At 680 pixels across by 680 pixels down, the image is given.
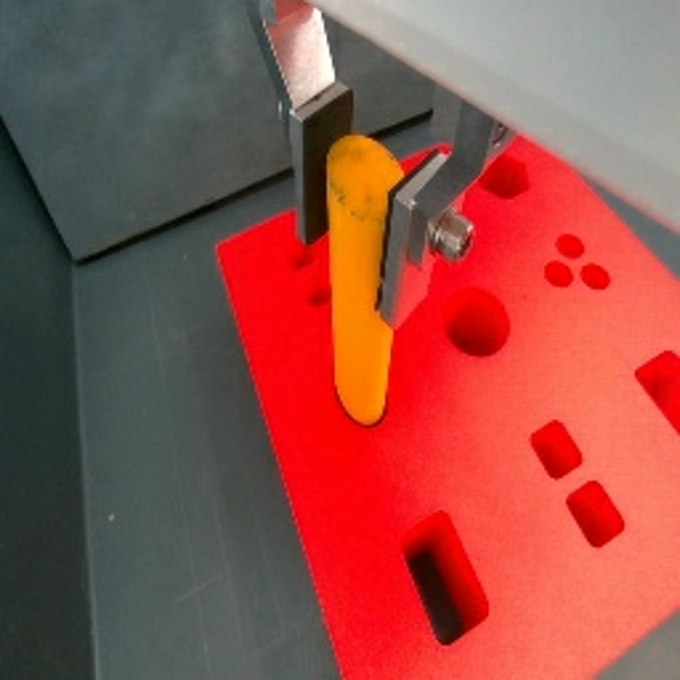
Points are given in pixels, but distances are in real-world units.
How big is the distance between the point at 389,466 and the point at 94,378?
209 mm

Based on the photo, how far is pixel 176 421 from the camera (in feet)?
0.863

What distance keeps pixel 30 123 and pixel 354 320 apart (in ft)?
0.960

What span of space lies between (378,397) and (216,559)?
11.5cm

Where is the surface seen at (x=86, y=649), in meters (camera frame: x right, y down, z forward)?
(-0.123, 0.115, 0.206)

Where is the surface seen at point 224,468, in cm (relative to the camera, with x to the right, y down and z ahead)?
(-6.4, 5.6, 24.7)

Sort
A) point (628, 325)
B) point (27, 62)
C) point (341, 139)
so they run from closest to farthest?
point (341, 139), point (628, 325), point (27, 62)

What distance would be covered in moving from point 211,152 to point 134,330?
0.123m

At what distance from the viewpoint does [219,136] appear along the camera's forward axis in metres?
0.334

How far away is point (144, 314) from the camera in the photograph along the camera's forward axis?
30.1 centimetres

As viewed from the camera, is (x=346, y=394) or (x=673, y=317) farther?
(x=673, y=317)

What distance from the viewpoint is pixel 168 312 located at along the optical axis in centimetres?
30.2

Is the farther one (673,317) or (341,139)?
(673,317)

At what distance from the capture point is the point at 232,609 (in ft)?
0.700

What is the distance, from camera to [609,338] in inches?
8.42

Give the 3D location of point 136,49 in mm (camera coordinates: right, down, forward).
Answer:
(-147, -166, 310)

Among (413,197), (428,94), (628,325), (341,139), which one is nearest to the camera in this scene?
(413,197)

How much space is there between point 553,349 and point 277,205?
224 millimetres

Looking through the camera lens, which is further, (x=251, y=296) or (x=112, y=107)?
(x=112, y=107)

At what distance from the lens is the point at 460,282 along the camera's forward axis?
0.235 m

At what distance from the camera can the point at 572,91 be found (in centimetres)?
5.9

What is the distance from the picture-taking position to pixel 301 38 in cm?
12.4

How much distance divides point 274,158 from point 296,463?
8.79 inches
